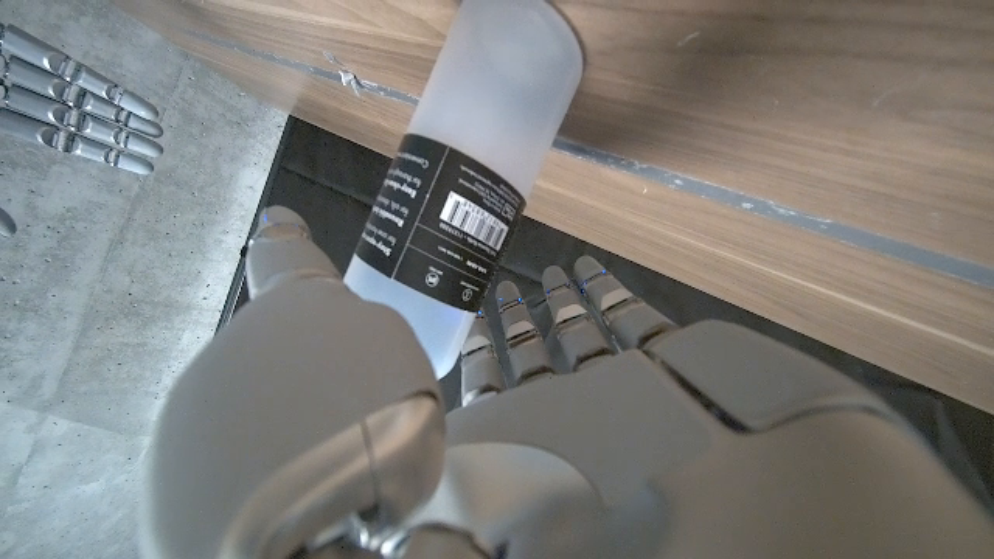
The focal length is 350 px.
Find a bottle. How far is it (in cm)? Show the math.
Position in the image: (508, 64)
Edge pixels: (399, 148), (524, 203)
Size in the image = √((524 − 399)² + (203 − 148)²) = 137 px
Physical size ≈ 5.5 cm
Depth = focal length × physical size / size in the image = 350 × 5.5 / 137 = 14.1 cm
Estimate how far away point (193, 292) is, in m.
0.88
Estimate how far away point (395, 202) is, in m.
0.14
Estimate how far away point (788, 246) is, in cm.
21.6
